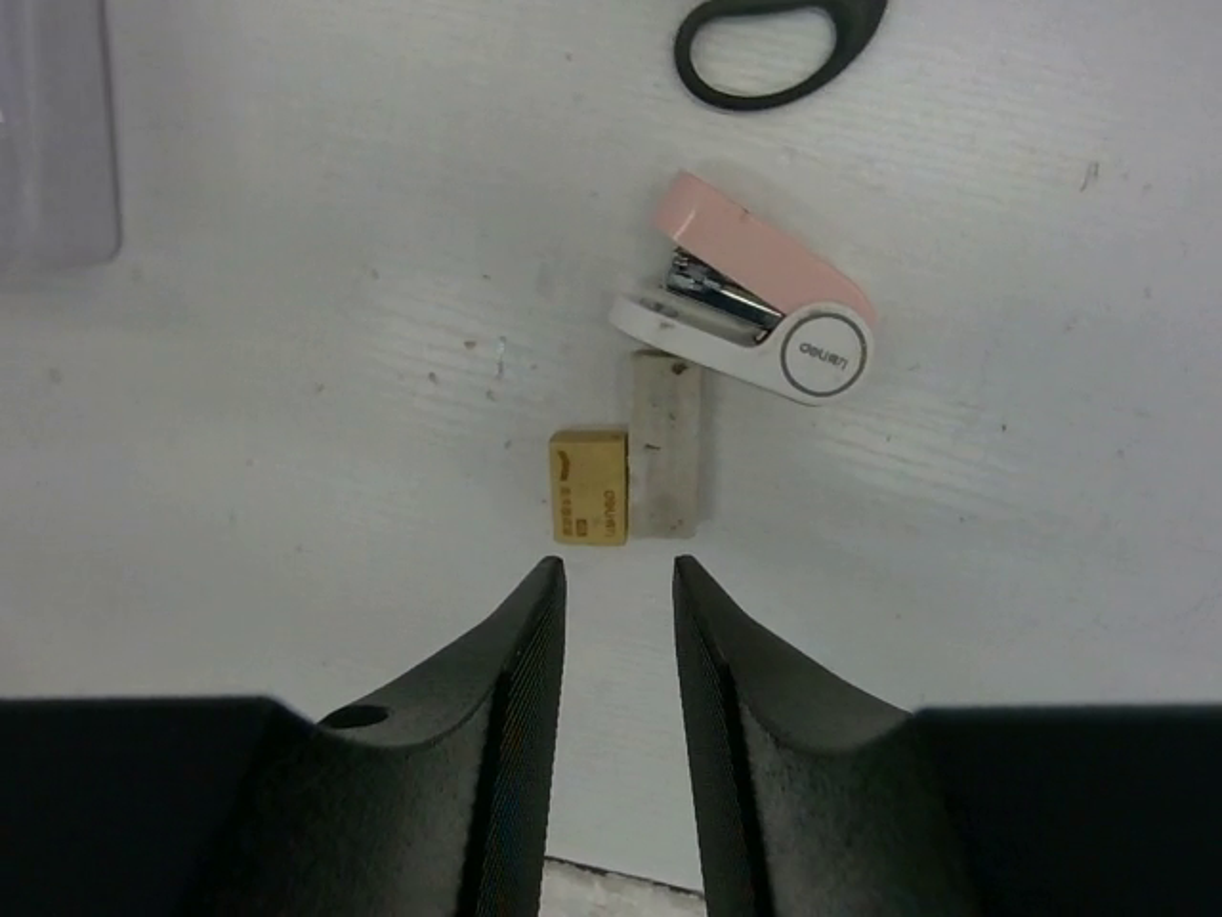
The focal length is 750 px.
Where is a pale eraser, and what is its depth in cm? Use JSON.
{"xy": [667, 444], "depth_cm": 21.2}
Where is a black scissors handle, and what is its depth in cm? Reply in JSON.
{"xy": [774, 42], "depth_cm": 18.5}
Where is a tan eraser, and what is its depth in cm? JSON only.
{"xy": [589, 488], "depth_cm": 21.8}
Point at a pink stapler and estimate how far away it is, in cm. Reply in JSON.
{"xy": [755, 287], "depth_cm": 18.4}
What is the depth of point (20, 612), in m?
0.265
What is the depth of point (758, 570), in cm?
23.5
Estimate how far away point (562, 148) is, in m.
0.198
